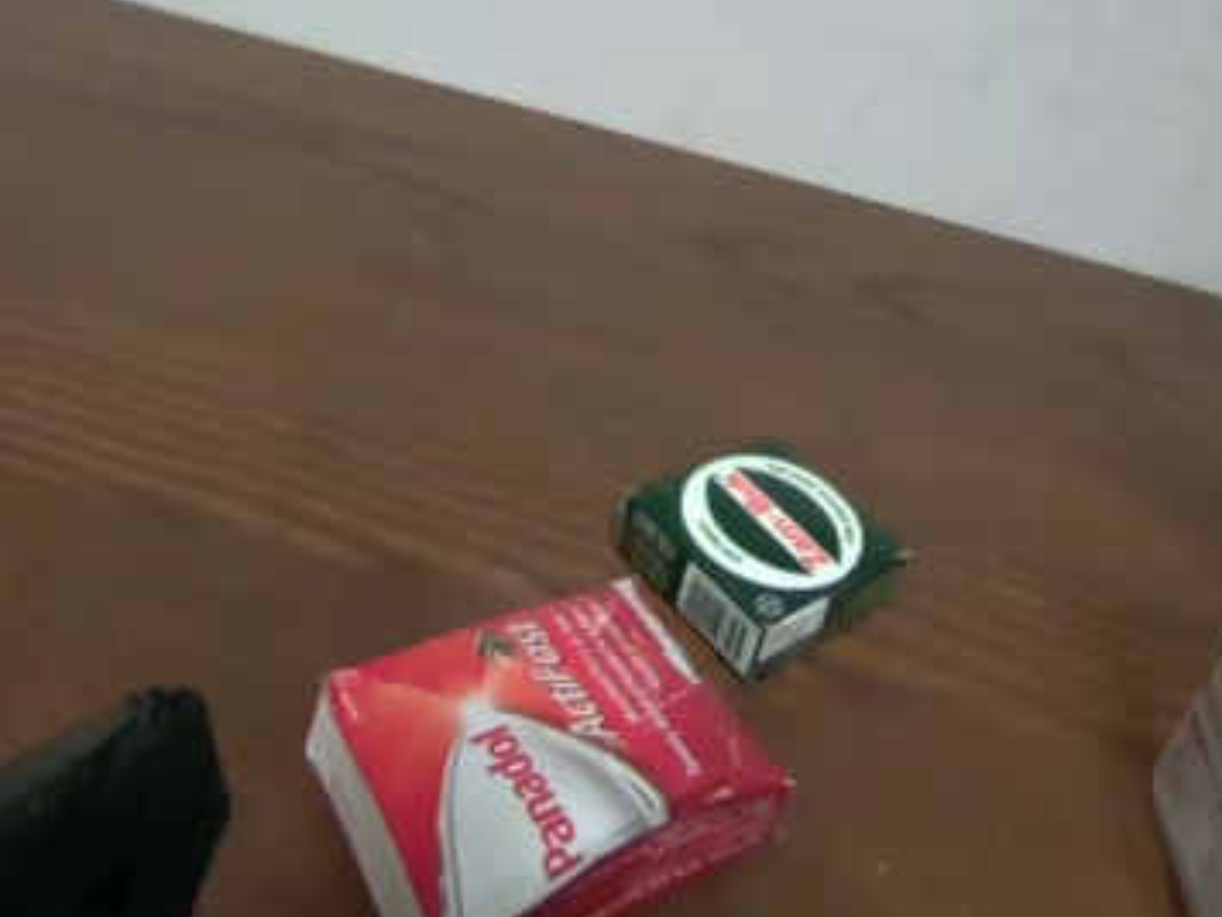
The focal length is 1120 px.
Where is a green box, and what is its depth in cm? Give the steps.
Location: (756, 547)
Edges: (686, 475), (839, 628)
Apparent size = √((839 − 686)² + (628 − 475)²) = 216 px
Real size ≈ 6.4 cm
Depth = focal length × real size / apparent size = 1120 × 6.4 / 216 = 33.2 cm
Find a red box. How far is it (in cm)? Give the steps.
Location: (550, 774)
Edges: (355, 851), (713, 692)
Apparent size = √((713 − 355)² + (851 − 692)²) = 392 px
Real size ≈ 8.3 cm
Depth = focal length × real size / apparent size = 1120 × 8.3 / 392 = 23.7 cm
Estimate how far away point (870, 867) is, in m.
0.275
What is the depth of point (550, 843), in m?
0.219
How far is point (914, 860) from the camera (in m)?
0.280
